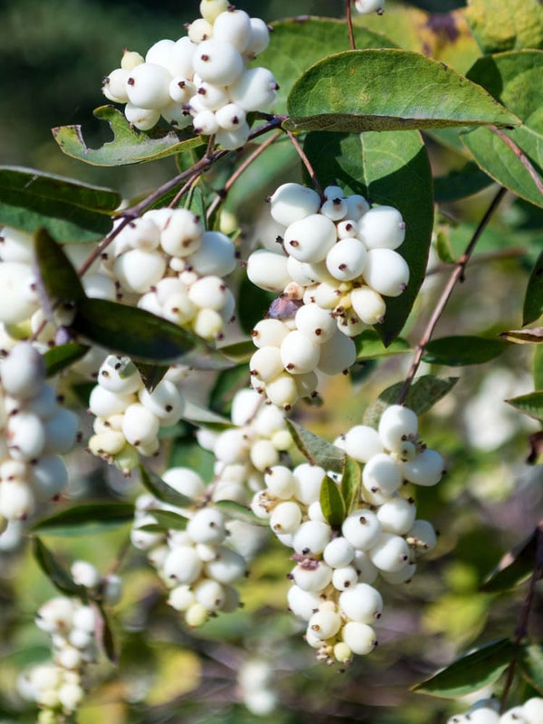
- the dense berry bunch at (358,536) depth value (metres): 0.31
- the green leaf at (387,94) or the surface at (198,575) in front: green leaf at (387,94)
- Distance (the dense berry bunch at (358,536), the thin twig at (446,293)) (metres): 0.07
